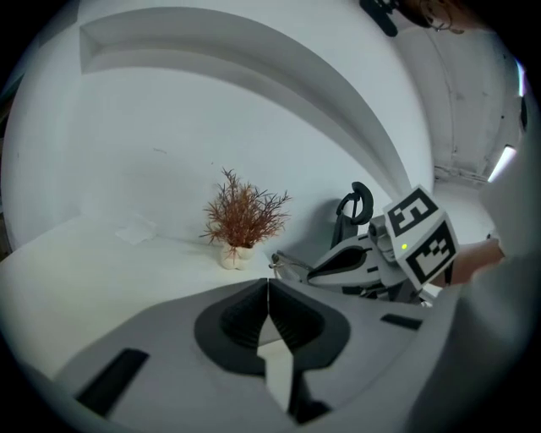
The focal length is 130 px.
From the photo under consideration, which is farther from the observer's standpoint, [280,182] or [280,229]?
[280,229]

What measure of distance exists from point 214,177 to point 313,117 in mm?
461

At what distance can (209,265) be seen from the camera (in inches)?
13.23

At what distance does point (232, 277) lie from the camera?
0.322 meters

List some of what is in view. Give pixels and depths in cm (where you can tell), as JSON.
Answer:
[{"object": "small white pot", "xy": [236, 254], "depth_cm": 34.2}, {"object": "glasses", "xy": [282, 264]}]

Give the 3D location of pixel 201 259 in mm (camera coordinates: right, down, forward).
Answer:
(-207, 130, 349)

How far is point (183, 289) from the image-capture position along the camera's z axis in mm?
223

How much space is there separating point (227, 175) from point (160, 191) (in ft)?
0.742

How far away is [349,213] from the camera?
63.7 centimetres

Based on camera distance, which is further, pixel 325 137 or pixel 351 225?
pixel 325 137

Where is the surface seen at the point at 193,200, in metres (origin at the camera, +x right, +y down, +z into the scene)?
(-0.247, -0.053, 0.373)

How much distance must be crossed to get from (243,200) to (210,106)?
1.049ft

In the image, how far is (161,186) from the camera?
0.321 meters

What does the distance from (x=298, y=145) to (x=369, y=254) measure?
0.455 m

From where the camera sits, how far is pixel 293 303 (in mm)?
73

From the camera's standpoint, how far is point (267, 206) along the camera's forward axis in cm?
35.4

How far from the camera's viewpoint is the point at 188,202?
0.368 meters
